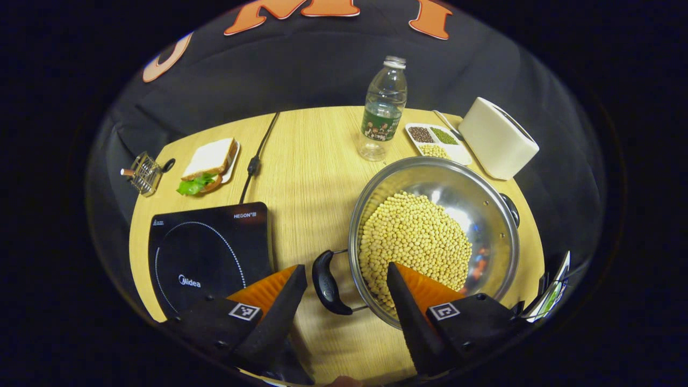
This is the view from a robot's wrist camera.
1. How far does the cooktop seen at (x=207, y=252) lie from the point of view of this shot? Give it in meters.
0.158 meters
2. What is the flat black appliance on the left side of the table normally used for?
It is normally used for heating cookware in order to cook food.
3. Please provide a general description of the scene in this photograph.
A fisheye view shows a pair of gripper fingers above a light wooden table. On the table are a metal pot containing pale yellow beans, a black cooktop, a sandwich, a clear bottle and a white appliance beside a divided dish. A dark cloth with orange letters hangs in the background.
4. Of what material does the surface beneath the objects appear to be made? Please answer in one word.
Wood
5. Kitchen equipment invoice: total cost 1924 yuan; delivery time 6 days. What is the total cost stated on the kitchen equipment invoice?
1924 yuan
6. The table seen at (x=312, y=161) vs the bottle seen at (x=384, y=110): is the first one nearer the camera? Return a boolean.
False
7. Depth of the spot at pixel (x=263, y=176) from the viewer? Give it in meters.
0.289 meters
